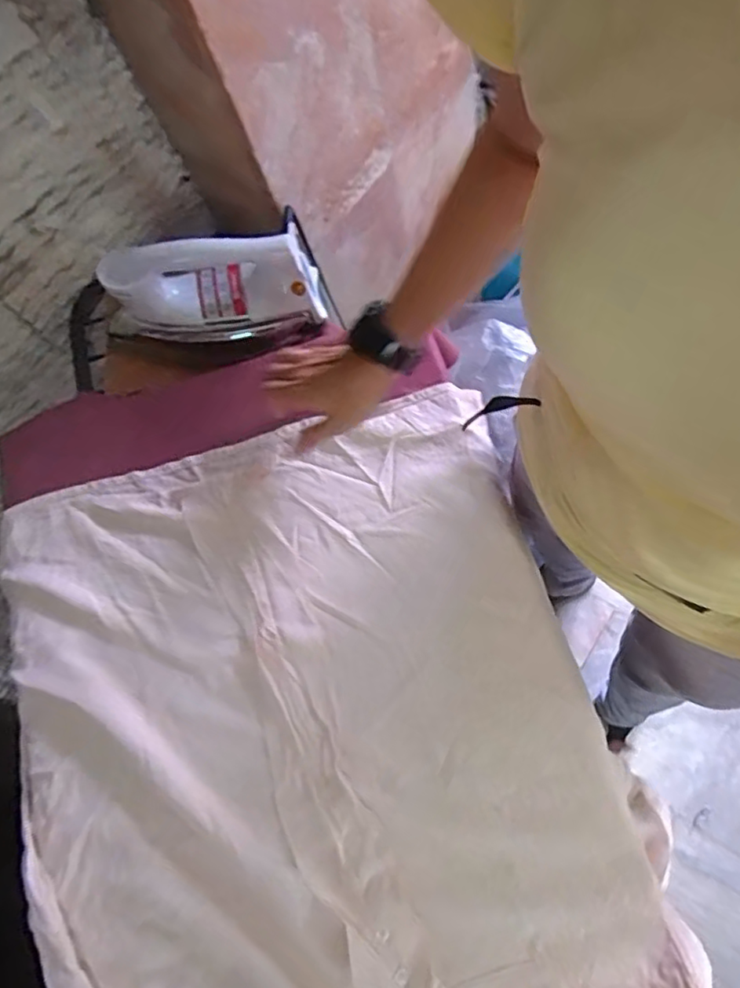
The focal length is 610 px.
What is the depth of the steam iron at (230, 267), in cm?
65.8
